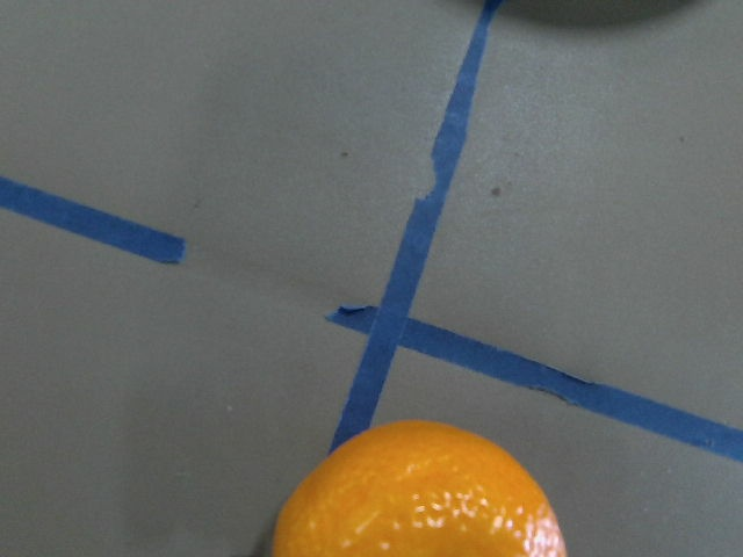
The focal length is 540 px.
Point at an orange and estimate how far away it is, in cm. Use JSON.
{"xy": [411, 487], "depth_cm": 12.1}
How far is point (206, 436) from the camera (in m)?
0.17
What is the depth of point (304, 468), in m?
0.17
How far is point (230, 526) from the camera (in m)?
0.16
